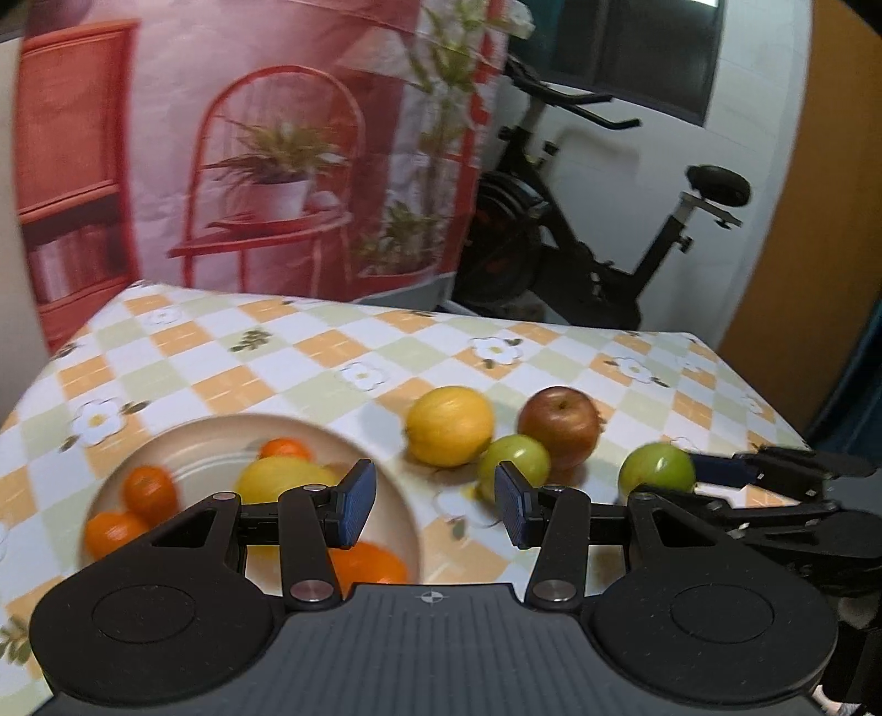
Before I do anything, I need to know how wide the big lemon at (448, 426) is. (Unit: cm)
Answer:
5.8 cm
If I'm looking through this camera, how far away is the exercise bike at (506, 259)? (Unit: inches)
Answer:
53.5 in
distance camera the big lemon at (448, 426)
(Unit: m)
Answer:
0.258 m
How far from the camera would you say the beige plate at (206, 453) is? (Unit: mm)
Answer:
234 mm
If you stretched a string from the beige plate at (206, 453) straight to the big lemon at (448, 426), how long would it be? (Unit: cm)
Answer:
15.8 cm
